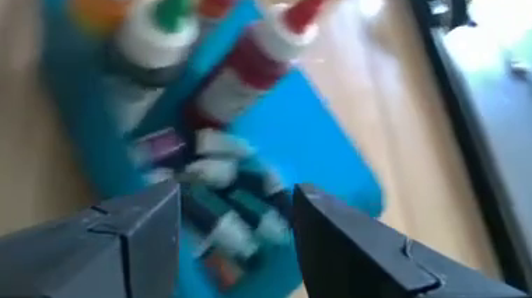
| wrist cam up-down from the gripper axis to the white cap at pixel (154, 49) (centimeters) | 1.9 up |
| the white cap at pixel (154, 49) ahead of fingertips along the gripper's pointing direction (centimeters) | 8.6 |
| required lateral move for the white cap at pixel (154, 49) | left |
